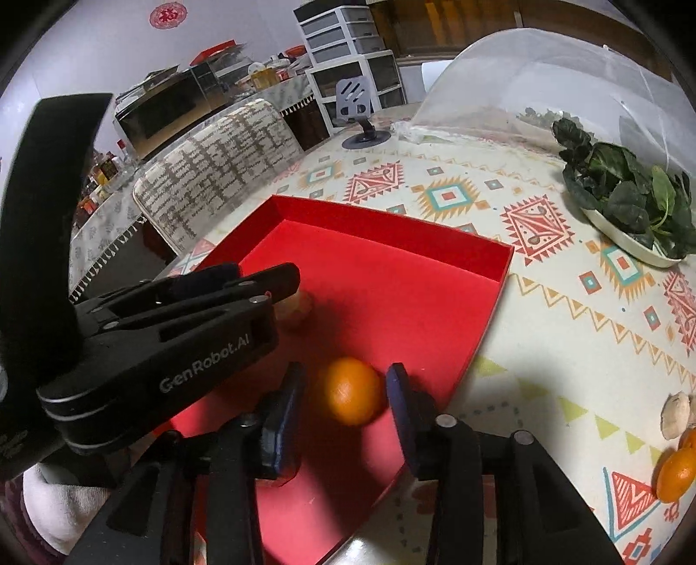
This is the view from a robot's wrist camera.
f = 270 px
Query: Which has the larger distance to the camera, the surface at (197, 433) or the surface at (139, 239)?
Result: The surface at (139, 239)
Query: What is the depth separation between the surface at (369, 475) and the surface at (298, 89), the farther of the two (centimeters)?
Result: 97.3 centimeters
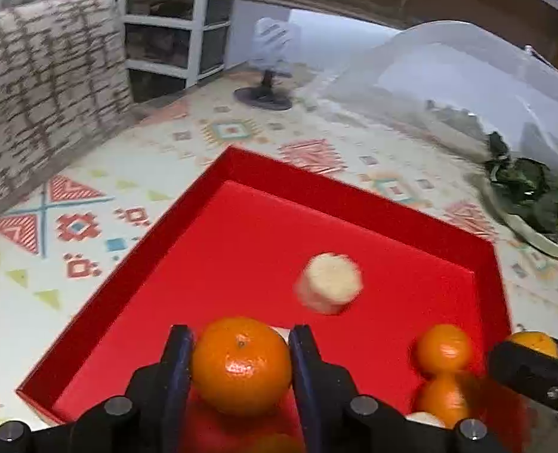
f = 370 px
Query: Which has the larger distance to the camera, the surface at (455, 100) or the surface at (530, 295)?
Result: The surface at (455, 100)
Query: What is the depth separation between the surface at (273, 310) and the surface at (267, 120), the farther of the two (centimeters)?
Result: 21.3 centimeters
